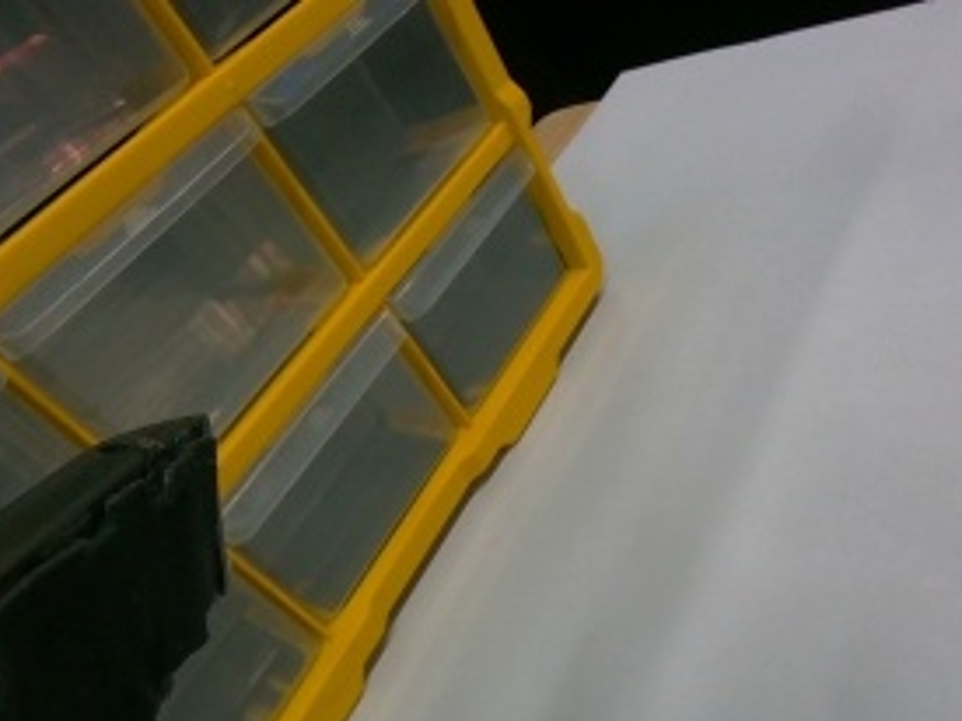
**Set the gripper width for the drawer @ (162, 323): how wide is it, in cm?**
10.8 cm

